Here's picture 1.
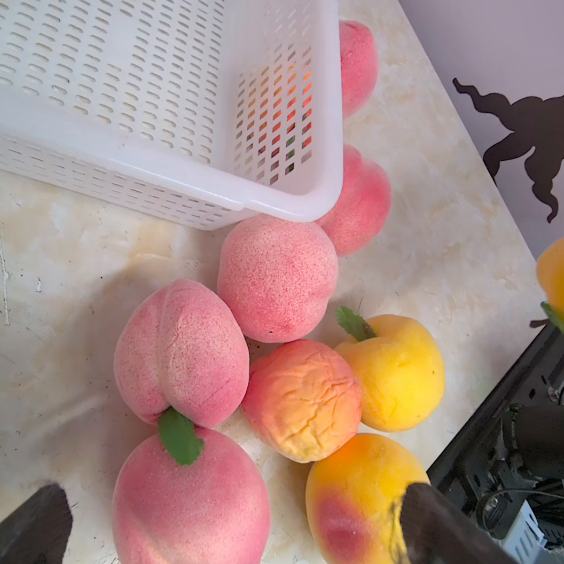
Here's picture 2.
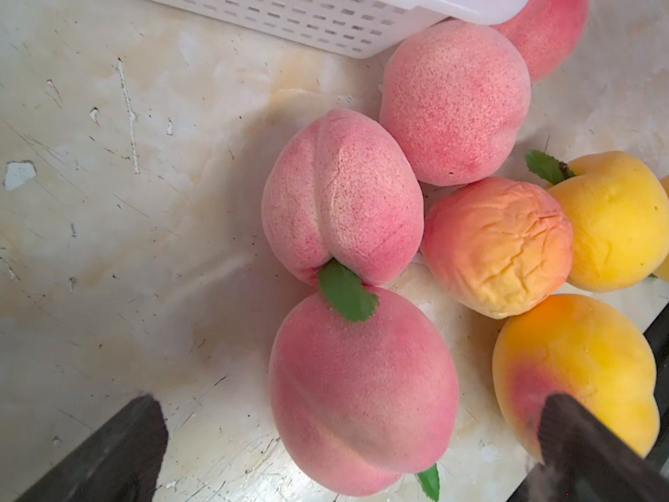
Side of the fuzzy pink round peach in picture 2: right.
